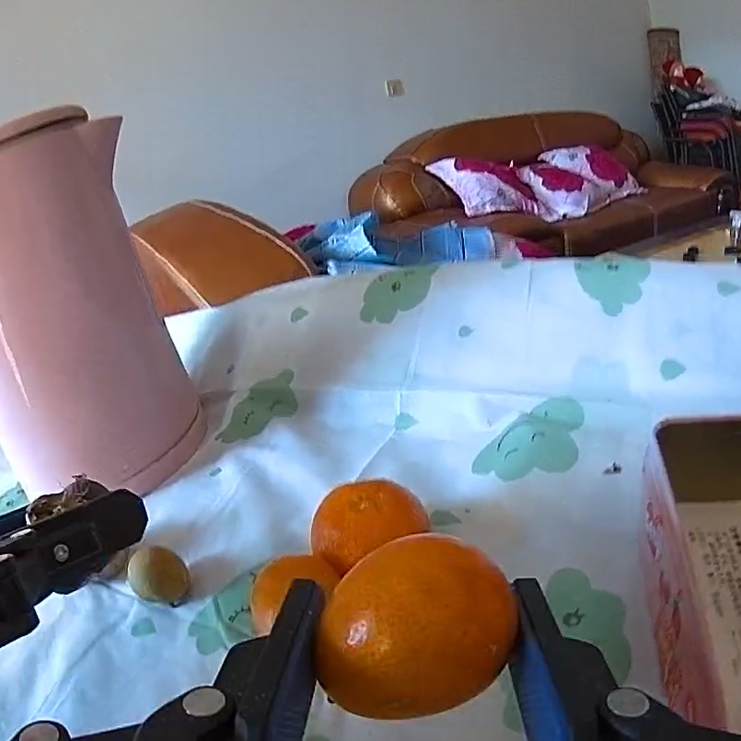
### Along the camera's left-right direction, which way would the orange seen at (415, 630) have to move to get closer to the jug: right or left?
left

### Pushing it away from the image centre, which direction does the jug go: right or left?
left

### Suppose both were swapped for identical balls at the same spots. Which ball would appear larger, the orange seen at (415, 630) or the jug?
the orange

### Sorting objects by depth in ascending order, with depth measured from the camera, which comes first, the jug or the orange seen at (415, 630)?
the orange

